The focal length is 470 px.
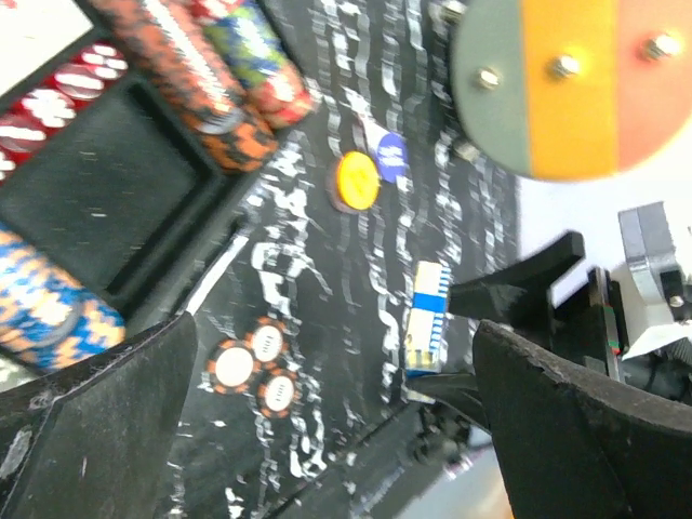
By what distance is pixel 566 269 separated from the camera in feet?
1.007

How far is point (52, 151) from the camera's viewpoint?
8.82 inches

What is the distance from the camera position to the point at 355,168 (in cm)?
40.7

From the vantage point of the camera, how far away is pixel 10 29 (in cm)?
19.6

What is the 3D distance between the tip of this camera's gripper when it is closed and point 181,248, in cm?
14.1

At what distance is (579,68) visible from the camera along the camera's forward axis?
0.436 metres

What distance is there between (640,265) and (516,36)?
31.8 cm

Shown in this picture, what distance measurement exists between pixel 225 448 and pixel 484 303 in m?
0.215

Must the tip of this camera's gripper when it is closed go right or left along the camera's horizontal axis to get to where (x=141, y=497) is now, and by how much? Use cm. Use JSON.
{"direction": "left", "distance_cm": 4.3}

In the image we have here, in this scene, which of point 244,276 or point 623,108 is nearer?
point 244,276

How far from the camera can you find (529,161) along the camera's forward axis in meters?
0.497

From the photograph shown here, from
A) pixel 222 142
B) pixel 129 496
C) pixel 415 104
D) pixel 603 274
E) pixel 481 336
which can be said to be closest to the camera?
pixel 129 496

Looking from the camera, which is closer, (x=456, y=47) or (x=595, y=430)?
(x=595, y=430)

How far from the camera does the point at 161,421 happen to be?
0.391 feet

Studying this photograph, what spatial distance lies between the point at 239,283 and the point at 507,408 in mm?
247

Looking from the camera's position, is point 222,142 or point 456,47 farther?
point 456,47

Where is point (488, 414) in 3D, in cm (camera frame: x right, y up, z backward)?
(4.0, -4.4, -13.1)

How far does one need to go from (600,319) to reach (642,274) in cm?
5.4

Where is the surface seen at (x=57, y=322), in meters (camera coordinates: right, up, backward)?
(-0.125, -0.028, -0.199)

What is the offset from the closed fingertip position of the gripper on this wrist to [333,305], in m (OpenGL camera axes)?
(-0.006, -0.022, -0.265)

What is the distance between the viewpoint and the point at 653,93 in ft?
1.355

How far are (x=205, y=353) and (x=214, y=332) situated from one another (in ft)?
0.049

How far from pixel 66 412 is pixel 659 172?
797 millimetres

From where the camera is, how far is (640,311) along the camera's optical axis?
257 millimetres

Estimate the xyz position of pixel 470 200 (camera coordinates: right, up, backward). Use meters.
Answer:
(0.162, 0.077, -0.613)

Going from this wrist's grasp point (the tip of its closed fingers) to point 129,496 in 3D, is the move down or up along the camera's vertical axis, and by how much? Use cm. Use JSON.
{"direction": "down", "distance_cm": 3.3}

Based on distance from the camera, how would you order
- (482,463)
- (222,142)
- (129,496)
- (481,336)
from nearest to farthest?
(129,496)
(481,336)
(222,142)
(482,463)
